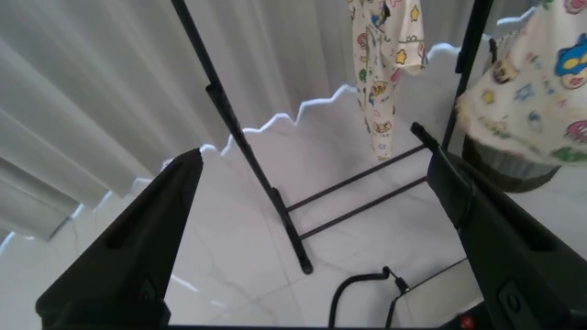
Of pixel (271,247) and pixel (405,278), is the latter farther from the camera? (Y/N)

N

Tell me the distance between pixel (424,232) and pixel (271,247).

about 58.8 cm

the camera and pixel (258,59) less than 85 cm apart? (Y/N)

N

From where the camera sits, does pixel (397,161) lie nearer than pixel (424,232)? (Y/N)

N

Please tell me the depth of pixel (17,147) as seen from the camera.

about 112.3 cm

